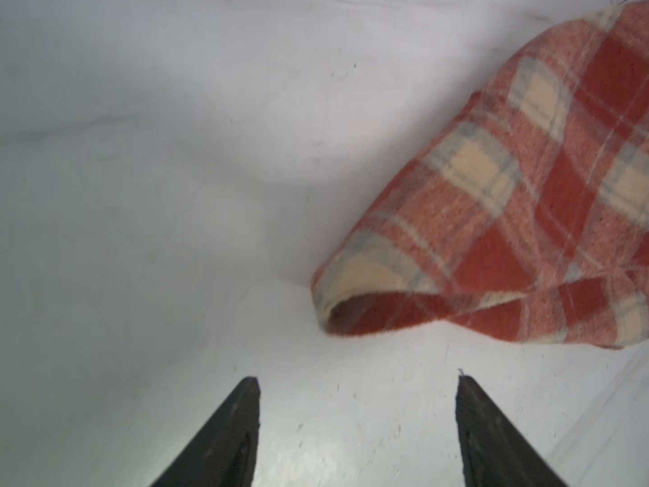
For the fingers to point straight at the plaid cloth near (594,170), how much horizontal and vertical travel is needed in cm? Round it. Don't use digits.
right sixteen centimetres, then up two centimetres
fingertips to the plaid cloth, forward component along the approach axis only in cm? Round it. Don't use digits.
thirteen centimetres
